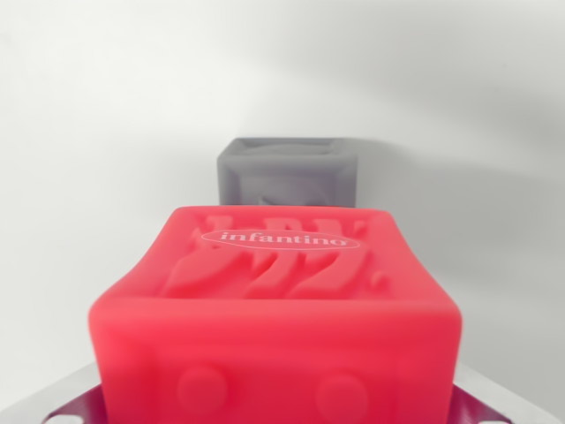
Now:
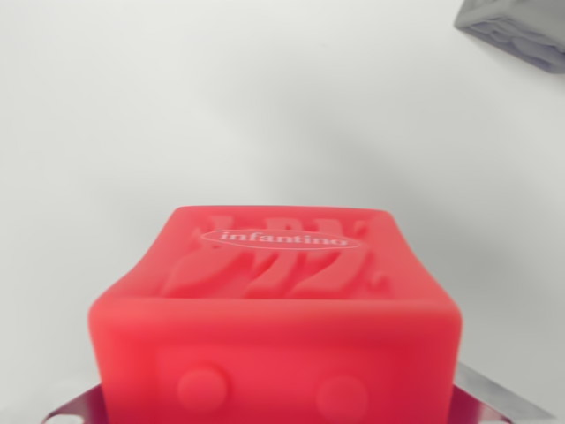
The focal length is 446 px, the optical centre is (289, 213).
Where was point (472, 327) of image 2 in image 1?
out of view
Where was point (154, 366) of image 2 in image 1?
moved
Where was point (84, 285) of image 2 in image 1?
out of view
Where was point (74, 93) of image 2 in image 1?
out of view
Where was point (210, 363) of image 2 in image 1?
moved
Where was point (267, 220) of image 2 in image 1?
moved
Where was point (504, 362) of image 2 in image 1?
out of view
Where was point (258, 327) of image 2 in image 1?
moved
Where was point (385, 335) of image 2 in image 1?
moved
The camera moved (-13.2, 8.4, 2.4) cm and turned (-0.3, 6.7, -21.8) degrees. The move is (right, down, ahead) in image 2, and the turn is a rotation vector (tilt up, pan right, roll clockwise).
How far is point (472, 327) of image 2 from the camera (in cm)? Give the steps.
In image 1: out of view, so can't triangulate
Depth ≈ 24.9 cm
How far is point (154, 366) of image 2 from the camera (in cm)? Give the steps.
In image 1: it moved, so can't triangulate
Depth ≈ 7.1 cm
